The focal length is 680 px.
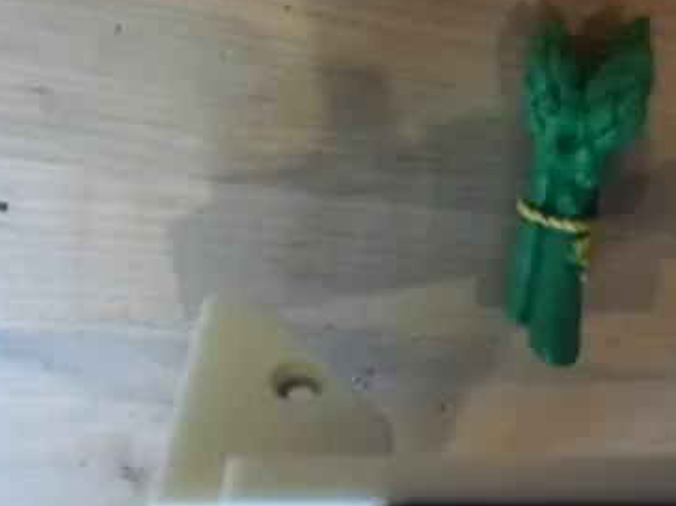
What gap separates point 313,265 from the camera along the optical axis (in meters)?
0.20

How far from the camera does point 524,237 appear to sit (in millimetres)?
193

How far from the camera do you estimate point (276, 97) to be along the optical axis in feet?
0.57

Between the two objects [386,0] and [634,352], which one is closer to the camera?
[386,0]

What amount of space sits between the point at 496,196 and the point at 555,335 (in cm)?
4.4

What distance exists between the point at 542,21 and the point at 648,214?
7.6 centimetres

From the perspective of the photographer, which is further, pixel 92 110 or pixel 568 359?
pixel 568 359

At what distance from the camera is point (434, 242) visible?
7.90 inches

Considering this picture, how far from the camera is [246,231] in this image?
7.41 inches

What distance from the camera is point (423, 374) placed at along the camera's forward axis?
0.22 meters

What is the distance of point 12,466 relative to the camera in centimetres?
20.9

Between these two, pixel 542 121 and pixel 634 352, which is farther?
pixel 634 352

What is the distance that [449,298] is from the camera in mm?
211

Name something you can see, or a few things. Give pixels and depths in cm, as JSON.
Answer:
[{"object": "vegetable", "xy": [563, 183], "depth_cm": 17.8}, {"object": "plain white holder", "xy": [267, 426], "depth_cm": 10.8}]

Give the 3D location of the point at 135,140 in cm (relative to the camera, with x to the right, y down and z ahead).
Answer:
(-5.0, -2.8, 17.2)

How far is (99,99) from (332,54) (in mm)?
57

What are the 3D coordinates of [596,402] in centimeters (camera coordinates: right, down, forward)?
(9.5, 5.5, 24.4)

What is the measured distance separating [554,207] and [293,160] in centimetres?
7.3
